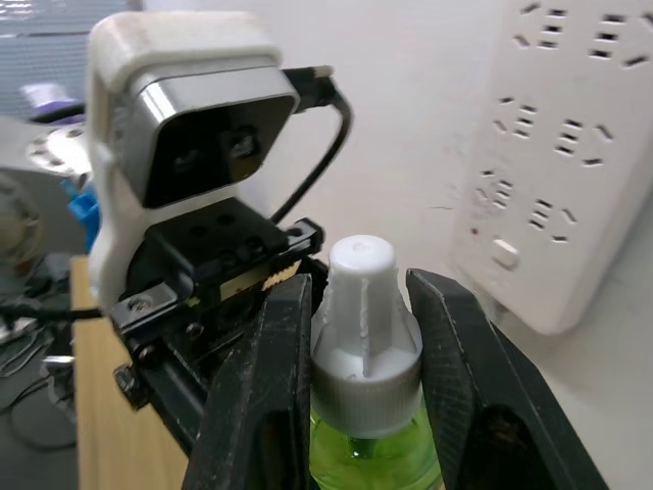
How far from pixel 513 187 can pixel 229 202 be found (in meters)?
0.152

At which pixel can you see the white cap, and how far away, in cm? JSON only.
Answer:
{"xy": [362, 326], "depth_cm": 8.0}

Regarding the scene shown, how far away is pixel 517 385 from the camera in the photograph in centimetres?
6.2

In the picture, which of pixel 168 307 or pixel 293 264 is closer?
pixel 168 307

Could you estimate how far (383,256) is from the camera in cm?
7.7

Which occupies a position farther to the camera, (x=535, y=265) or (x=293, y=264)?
(x=535, y=265)

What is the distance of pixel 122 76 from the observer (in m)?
0.090

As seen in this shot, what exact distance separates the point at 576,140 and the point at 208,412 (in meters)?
0.191

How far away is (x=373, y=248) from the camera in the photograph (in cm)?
7.9

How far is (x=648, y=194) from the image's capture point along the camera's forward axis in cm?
16.6

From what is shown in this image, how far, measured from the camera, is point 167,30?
0.308ft

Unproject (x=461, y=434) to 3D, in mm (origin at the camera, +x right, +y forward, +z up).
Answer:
(22, 64, -31)

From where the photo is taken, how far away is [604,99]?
6.45 inches

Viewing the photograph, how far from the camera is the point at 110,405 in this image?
15.33 inches

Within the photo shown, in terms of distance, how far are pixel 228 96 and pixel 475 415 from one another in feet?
0.279

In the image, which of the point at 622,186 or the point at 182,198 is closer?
the point at 182,198

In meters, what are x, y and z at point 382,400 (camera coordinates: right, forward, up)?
(0.012, 0.082, -0.032)

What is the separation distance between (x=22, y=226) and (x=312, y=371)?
17.6 centimetres
